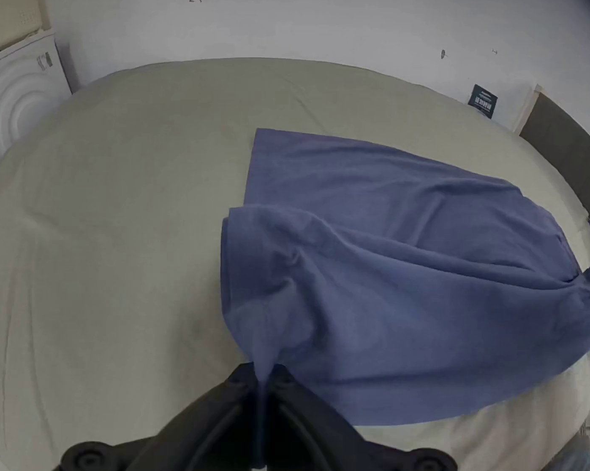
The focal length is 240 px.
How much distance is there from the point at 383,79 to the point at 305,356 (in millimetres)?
901

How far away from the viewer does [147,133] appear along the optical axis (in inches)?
11.68

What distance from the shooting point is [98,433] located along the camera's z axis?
0.08m

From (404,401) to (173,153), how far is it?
1.145 feet

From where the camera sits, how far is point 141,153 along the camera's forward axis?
262 mm

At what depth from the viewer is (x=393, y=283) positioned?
0.18 metres

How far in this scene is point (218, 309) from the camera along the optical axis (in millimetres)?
153

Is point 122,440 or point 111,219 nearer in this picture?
point 122,440

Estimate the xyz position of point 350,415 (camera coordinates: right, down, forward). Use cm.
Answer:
(4.3, 12.2, 13.1)

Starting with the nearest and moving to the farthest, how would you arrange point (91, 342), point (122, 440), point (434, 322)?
point (122, 440) → point (91, 342) → point (434, 322)

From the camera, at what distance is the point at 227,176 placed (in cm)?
24.0

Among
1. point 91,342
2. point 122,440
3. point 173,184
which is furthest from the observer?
point 173,184

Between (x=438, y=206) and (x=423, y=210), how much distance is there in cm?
2.8

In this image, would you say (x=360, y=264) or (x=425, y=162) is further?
(x=425, y=162)

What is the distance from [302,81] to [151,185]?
1.489ft

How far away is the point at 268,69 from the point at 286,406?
740 millimetres

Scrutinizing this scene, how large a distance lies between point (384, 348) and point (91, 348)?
219 millimetres

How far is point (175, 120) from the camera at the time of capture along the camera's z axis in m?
0.32

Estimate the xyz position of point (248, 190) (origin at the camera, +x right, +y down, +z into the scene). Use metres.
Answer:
(-0.044, -0.044, 0.229)

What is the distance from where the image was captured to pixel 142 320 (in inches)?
5.45

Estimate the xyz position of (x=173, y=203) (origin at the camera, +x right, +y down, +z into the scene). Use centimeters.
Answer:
(-11.5, -3.4, 21.0)

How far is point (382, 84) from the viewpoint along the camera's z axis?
61.9cm

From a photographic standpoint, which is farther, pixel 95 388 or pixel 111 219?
pixel 111 219
